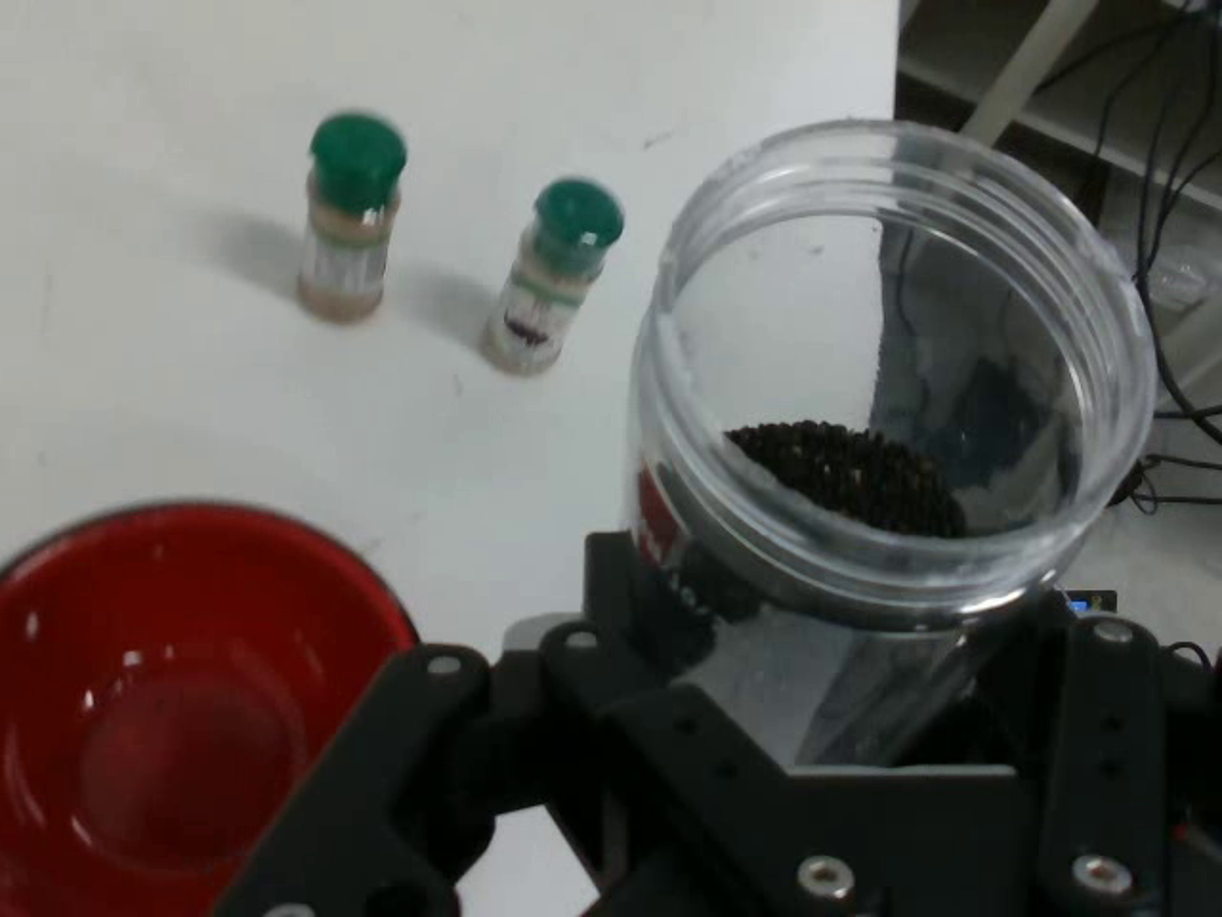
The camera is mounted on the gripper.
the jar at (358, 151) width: 33 mm
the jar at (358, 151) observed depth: 450 mm
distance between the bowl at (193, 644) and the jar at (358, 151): 197 mm
